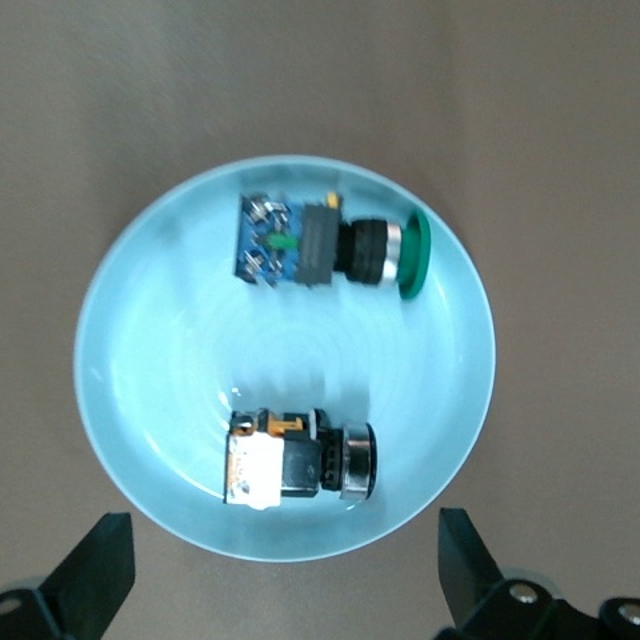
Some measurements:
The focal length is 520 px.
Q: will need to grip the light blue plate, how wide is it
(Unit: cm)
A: 18.4
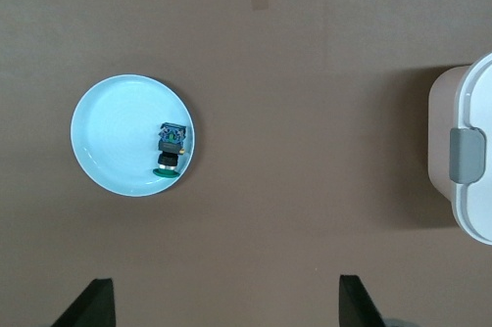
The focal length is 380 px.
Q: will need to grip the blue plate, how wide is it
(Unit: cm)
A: 18.6
